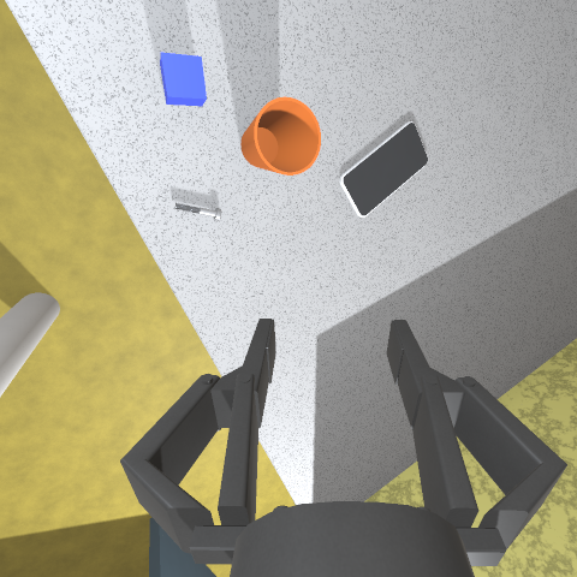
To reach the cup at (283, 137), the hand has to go left.
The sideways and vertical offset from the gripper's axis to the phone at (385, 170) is 0.09 metres to the right and 0.02 metres up.
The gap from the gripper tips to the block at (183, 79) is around 0.31 metres.
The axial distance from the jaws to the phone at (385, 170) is 0.37 metres.
